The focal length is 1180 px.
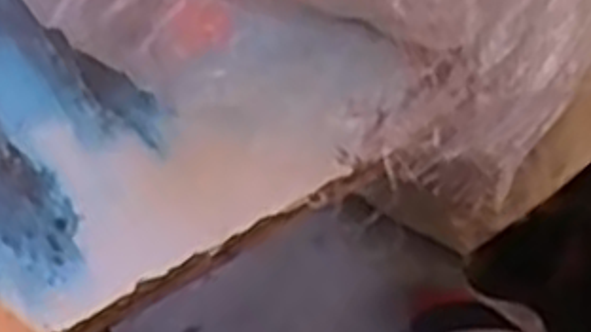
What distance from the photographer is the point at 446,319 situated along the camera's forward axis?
34.48 inches

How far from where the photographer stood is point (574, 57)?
418mm

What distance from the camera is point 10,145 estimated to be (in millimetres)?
431

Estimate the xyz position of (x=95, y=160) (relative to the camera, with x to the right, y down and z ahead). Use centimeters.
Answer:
(-7.3, -0.2, 42.8)

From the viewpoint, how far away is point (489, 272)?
0.68m

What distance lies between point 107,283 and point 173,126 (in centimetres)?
6.7

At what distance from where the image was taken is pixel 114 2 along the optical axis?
0.43 m

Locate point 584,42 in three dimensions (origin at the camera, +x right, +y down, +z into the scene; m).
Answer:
(0.099, -0.042, 0.415)

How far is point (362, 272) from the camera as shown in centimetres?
92.8

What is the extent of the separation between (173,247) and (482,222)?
49.2 cm

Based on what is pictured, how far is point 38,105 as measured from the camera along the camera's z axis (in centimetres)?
44.0

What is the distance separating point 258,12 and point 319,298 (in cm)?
49.6

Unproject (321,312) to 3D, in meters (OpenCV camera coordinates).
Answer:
(0.020, 0.115, 0.925)

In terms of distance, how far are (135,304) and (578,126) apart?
42.6cm

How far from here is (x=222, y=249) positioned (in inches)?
16.34

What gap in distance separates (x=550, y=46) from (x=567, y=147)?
372mm

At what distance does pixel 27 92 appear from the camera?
0.44 m
